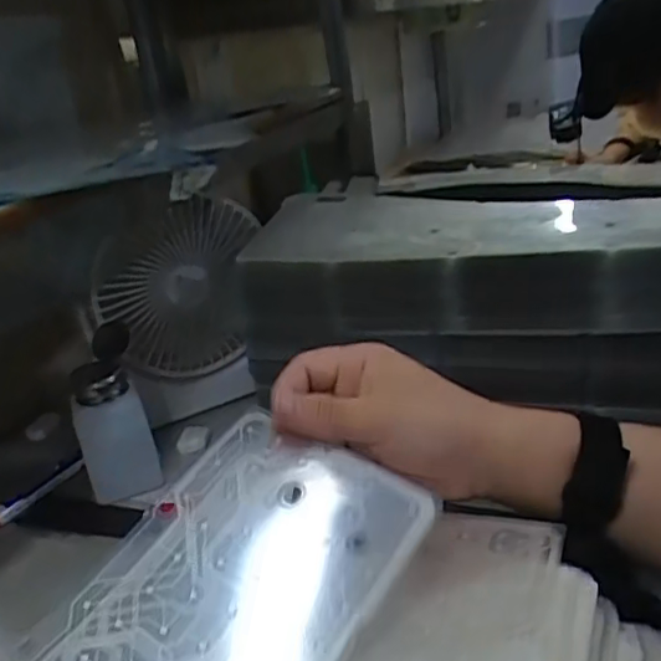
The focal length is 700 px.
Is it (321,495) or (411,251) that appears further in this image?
(411,251)

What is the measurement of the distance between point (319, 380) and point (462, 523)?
0.359 feet

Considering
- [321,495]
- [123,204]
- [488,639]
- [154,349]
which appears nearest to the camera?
[488,639]

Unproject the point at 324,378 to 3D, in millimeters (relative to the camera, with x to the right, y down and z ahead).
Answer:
(-3, 27, 395)

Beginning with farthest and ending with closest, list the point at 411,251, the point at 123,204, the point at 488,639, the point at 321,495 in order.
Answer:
the point at 411,251 > the point at 123,204 > the point at 321,495 > the point at 488,639

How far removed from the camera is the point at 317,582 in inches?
12.63

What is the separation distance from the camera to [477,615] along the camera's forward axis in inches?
12.52

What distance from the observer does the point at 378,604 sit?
1.036 feet

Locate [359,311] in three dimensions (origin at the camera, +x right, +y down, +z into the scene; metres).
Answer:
(0.022, -0.014, 0.524)

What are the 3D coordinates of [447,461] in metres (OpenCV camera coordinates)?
(0.062, 0.069, 0.372)

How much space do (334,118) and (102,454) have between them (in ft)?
1.286

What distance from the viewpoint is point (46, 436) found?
67.4 cm

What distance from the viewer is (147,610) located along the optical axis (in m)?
0.320

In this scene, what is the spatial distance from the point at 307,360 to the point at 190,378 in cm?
28.8

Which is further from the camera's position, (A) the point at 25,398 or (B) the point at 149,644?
(A) the point at 25,398

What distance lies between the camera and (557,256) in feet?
1.518

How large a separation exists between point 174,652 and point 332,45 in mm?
561

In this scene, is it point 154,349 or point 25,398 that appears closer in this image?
point 154,349

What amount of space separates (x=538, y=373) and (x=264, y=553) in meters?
0.254

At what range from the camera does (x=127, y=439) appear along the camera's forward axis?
0.550 m

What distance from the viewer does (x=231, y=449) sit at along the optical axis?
14.79 inches

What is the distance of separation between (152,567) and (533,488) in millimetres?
200

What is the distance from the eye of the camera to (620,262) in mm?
449
